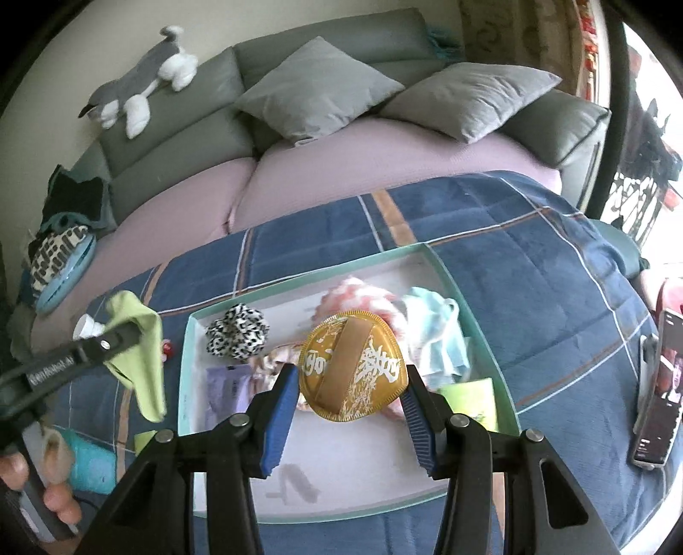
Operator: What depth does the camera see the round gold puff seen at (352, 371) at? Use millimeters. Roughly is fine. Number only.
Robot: 108
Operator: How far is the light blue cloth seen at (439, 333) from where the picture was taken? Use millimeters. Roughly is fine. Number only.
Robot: 193
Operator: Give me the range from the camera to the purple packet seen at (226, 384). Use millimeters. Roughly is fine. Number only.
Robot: 227
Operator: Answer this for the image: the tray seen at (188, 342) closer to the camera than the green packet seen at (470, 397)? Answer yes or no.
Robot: no
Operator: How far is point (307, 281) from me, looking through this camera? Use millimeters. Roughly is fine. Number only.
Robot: 281
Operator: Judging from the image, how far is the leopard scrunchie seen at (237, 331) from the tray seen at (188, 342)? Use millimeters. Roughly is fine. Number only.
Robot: 79
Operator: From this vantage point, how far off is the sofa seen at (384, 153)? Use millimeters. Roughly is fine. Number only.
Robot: 483
